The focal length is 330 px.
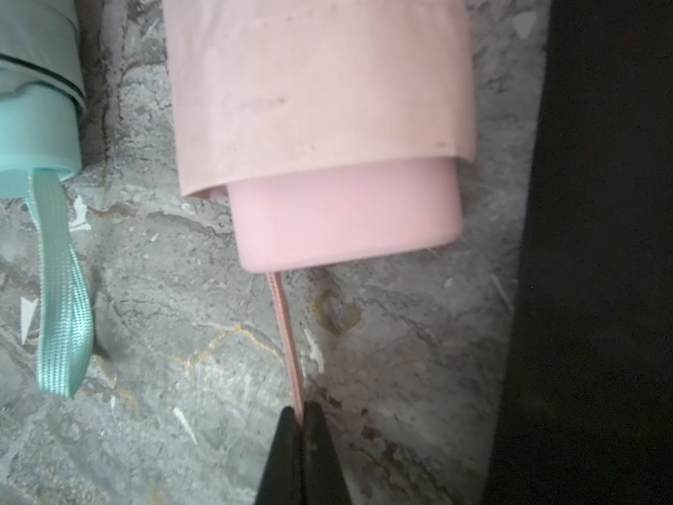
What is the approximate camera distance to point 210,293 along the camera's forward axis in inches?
4.28

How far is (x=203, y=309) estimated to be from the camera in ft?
0.359

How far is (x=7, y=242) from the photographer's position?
0.422ft

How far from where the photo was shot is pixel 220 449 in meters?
0.111

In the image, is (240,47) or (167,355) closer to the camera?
(240,47)

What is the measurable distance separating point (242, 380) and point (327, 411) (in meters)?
0.029

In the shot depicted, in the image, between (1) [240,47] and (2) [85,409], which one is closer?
(1) [240,47]

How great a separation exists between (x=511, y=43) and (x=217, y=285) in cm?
10.7

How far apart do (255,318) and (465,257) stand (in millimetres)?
66

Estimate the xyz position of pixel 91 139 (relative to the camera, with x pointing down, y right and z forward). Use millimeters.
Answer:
(-41, -95, 116)

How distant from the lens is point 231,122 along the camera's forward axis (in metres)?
0.063

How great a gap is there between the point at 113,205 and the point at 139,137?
2.6 centimetres

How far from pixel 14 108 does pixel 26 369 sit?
0.340 feet

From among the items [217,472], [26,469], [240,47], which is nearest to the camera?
[240,47]

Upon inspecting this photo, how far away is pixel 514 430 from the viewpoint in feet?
0.292

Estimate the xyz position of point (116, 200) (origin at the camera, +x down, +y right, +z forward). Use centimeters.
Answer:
(-1.8, -8.3, 11.5)

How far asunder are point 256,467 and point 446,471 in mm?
58

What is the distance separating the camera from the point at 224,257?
0.107 meters

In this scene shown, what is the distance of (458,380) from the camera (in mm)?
94

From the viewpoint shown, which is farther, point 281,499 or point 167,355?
point 167,355

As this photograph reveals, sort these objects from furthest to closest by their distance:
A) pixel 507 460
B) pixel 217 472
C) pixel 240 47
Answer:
pixel 217 472, pixel 507 460, pixel 240 47

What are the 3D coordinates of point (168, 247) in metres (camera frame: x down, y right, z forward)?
(-0.002, -0.061, 0.111)

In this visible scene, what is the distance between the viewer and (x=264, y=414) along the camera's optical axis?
0.106 metres
